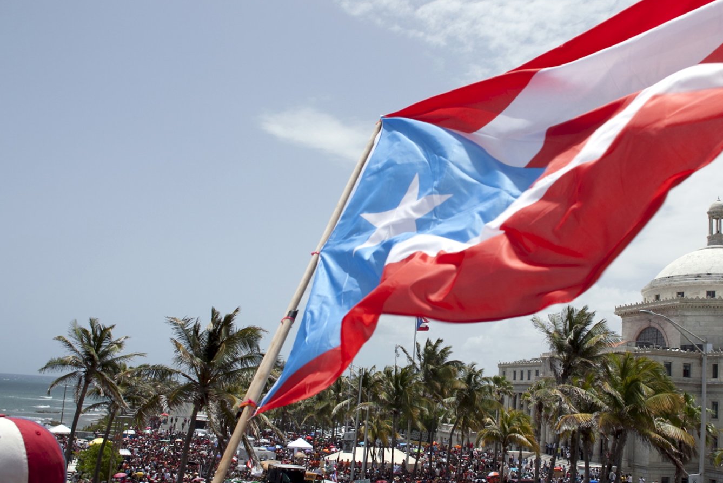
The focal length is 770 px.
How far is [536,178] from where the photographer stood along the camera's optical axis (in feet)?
20.1

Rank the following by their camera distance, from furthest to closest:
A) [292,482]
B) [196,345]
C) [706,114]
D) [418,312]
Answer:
1. [292,482]
2. [196,345]
3. [418,312]
4. [706,114]

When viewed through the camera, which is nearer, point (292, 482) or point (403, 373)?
point (292, 482)

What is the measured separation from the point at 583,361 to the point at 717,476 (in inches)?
1192

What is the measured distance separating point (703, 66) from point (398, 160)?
2.73 m

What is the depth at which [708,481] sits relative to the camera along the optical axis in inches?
2313

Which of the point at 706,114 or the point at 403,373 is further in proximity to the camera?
the point at 403,373

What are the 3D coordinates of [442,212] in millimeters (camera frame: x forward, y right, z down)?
(6487, 695, -241)

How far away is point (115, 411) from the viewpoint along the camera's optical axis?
45983mm

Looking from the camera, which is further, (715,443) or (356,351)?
(715,443)

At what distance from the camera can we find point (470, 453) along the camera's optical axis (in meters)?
64.1

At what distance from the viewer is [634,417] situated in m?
30.9

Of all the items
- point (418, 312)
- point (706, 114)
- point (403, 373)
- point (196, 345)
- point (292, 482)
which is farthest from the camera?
point (403, 373)

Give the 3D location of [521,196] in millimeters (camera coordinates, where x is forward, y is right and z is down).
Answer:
(5926, 1258, -348)

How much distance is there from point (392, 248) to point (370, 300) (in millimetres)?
561

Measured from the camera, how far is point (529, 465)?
7163 centimetres

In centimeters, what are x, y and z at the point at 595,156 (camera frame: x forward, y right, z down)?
(525, 165, -59)

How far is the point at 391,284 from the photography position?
19.7ft

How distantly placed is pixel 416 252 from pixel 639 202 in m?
1.88

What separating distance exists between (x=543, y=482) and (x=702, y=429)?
38.1 m

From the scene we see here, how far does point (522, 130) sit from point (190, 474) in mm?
57126

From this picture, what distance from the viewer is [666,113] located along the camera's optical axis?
497 centimetres

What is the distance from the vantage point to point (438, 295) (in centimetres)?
570
